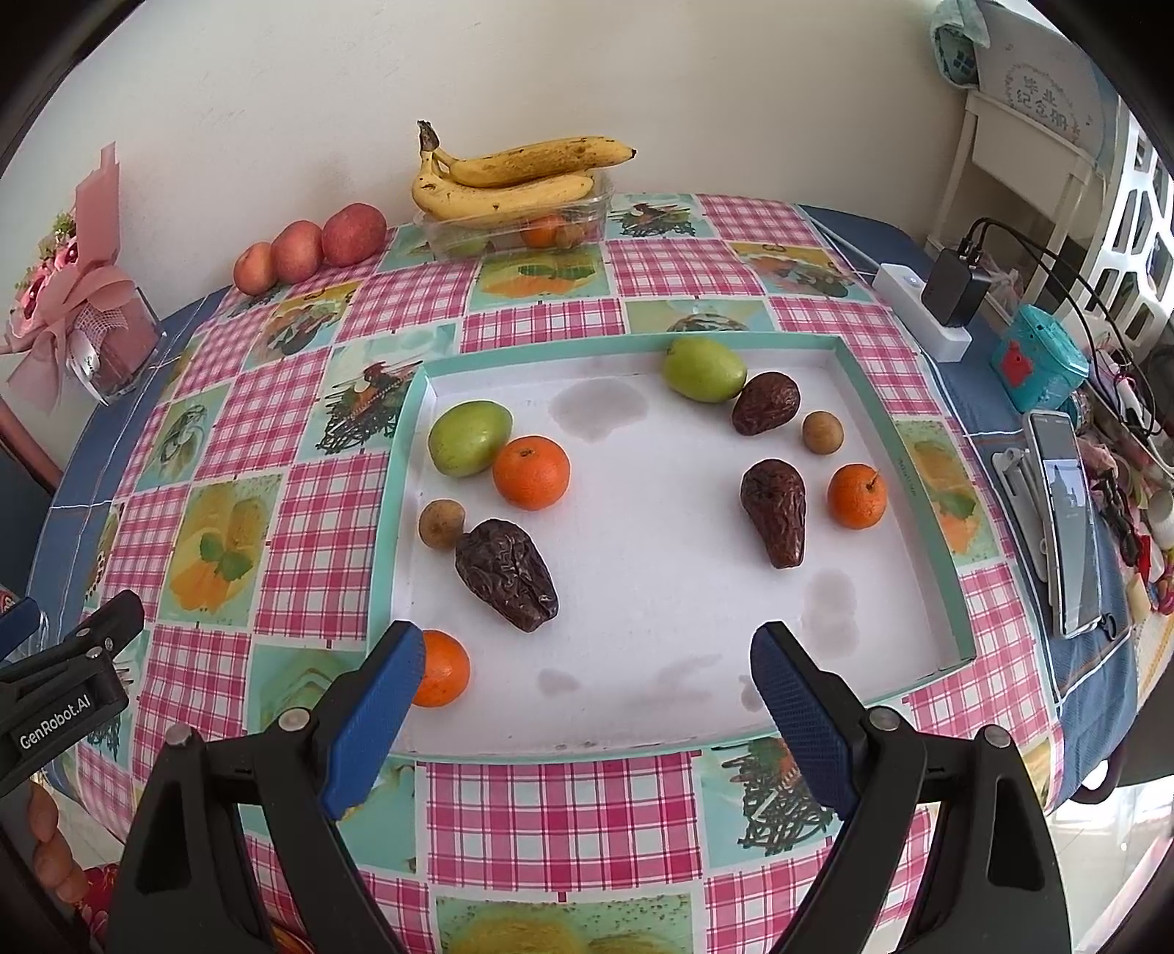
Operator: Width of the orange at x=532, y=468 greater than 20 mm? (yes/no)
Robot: Yes
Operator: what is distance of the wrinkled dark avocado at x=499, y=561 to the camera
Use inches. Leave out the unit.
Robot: 7.7
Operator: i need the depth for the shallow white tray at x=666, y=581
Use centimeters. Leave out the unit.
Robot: 21.7
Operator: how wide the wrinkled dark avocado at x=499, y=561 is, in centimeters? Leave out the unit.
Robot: 3.5
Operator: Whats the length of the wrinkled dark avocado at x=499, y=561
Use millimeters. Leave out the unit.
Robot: 54
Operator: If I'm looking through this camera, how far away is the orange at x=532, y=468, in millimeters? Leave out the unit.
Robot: 217
